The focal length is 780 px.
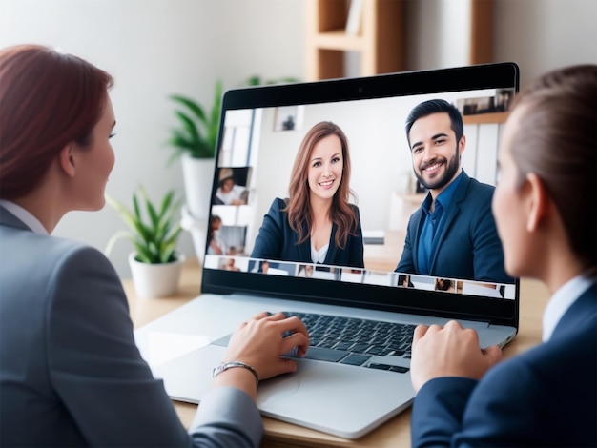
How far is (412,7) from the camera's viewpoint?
2.07m

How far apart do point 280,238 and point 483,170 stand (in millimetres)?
350

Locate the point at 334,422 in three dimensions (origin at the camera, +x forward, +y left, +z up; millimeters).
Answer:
(879, -40, -225)

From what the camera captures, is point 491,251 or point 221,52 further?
point 221,52

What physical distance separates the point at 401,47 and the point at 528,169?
1.43 m

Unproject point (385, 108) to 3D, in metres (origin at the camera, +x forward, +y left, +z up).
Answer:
(1.20, -0.14, 0.18)

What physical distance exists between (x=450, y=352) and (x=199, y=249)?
0.99 meters

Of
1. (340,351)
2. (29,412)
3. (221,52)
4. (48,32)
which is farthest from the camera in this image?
(221,52)

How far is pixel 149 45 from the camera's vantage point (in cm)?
197

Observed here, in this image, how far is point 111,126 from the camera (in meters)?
0.96

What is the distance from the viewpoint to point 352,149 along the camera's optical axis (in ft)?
4.01

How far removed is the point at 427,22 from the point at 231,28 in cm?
53

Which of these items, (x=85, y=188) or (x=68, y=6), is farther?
(x=68, y=6)

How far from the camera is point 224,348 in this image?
3.77 ft

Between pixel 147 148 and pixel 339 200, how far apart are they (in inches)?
36.0

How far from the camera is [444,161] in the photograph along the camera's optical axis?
3.75 ft

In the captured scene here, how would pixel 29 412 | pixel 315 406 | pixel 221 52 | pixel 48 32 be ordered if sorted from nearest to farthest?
pixel 29 412, pixel 315 406, pixel 48 32, pixel 221 52

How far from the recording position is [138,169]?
6.53 ft

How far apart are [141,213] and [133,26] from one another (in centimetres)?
47

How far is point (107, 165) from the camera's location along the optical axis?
978 mm

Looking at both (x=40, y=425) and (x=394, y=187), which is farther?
(x=394, y=187)

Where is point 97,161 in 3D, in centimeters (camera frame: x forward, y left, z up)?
(94, 24, 8)

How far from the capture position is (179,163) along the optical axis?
2.11 metres
